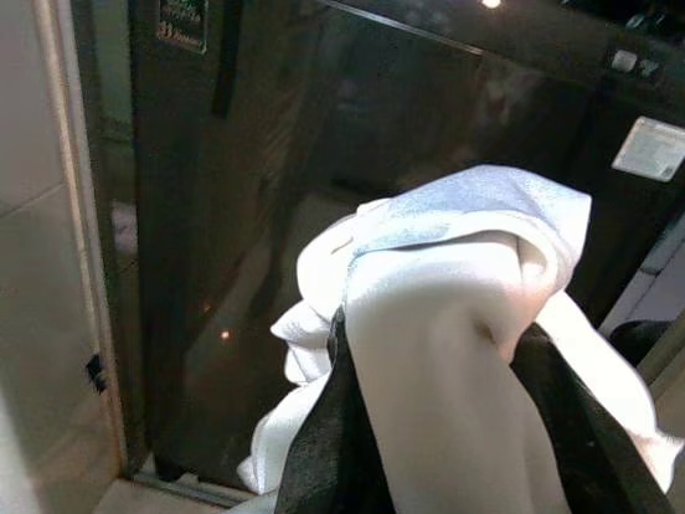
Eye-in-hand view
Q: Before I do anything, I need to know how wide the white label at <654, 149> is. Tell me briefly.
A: The span of the white label at <654, 149> from edge to edge is 0.059m.
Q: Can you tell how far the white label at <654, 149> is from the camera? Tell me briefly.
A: The range from the camera to the white label at <654, 149> is 0.471m.
